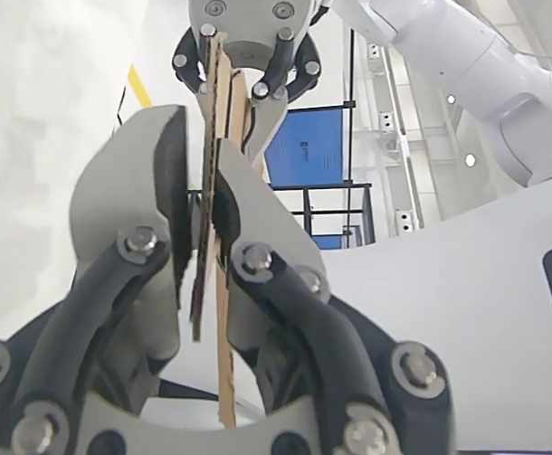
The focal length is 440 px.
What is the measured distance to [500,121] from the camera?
1.907ft

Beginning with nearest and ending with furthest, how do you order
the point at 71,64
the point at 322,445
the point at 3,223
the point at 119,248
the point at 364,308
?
the point at 322,445 < the point at 119,248 < the point at 3,223 < the point at 71,64 < the point at 364,308

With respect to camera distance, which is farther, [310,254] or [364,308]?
[364,308]

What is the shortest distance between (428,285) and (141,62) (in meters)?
1.889

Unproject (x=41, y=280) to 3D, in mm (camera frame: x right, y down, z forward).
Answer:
(-206, 50, 367)

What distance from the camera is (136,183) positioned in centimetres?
10.2

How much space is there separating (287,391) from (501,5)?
631.4cm

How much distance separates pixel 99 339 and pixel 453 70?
0.576m

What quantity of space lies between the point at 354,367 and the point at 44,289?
1.214 feet

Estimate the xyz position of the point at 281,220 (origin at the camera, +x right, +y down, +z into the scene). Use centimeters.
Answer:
(0.1, -0.2, 10.5)

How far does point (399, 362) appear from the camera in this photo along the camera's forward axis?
0.082m

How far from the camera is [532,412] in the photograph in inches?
15.93

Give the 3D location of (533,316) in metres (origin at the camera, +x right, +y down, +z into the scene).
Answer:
(0.217, 0.073, 0.415)

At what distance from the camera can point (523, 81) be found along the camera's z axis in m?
0.542

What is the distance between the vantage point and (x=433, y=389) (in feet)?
0.260

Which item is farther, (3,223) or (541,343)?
(541,343)

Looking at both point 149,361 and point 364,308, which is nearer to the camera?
point 149,361

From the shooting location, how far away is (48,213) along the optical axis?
14.71 inches

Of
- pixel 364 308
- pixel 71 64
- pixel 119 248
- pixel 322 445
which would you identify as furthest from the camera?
pixel 364 308

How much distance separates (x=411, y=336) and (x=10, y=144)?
40.7cm

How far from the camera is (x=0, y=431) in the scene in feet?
0.207

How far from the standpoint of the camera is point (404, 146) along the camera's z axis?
5422 millimetres

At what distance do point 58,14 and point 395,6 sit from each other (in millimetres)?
377
